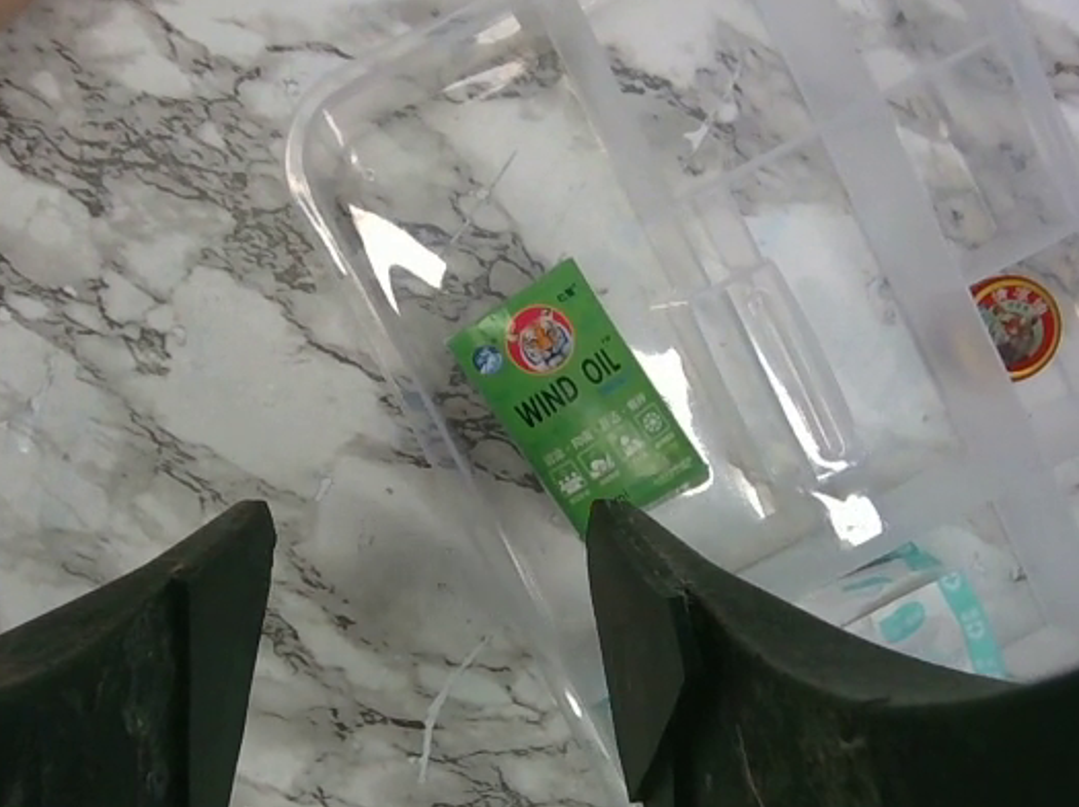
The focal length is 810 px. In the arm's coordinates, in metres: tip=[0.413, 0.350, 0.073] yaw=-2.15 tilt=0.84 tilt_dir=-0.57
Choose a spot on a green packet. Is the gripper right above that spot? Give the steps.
Green packet: at (547, 358)
Going straight down, the gripper lands at: (435, 479)
Error right in the image ≈ 0.025 m
Error up in the image ≈ 0.029 m
Image right, in the arm's axes = (cos(yaw), sin(yaw)) = (cos(-2.15), sin(-2.15)) = (-0.547, -0.837)
Image up, in the arm's axes = (-sin(yaw), cos(yaw)) = (0.837, -0.547)
Move = error right * image right + error up * image up = 0.025 * (-0.547, -0.837) + 0.029 * (0.837, -0.547) = (0.011, -0.037) m
Target = tip + move = (0.413, 0.350) + (0.011, -0.037) = (0.424, 0.313) m
Distance to move = sqrt(0.011^2 + (-0.037)^2) = 0.039 m
Lined up (within 0.02 m)? 0.039 >= 0.02, so no
